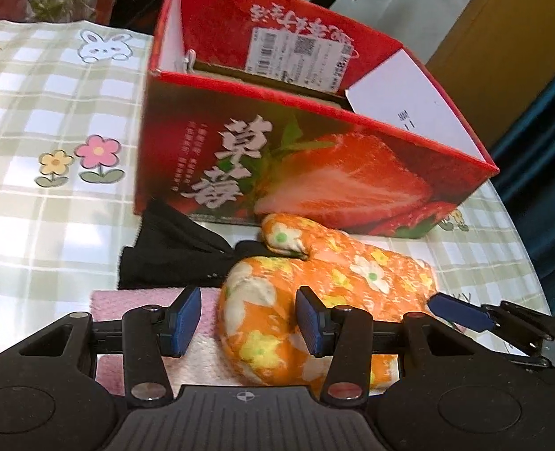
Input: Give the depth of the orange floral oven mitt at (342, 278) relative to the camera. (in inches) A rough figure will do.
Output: The depth is 9 inches.
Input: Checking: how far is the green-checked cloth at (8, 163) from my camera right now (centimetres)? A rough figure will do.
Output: Around 21 centimetres.
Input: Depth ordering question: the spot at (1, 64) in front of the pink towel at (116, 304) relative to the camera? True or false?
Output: false
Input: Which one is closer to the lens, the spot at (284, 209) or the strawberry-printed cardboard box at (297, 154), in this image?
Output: That would be the strawberry-printed cardboard box at (297, 154).
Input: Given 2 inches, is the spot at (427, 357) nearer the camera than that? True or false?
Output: false
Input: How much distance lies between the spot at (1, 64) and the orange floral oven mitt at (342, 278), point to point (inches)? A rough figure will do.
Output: Straight line: 17 inches.
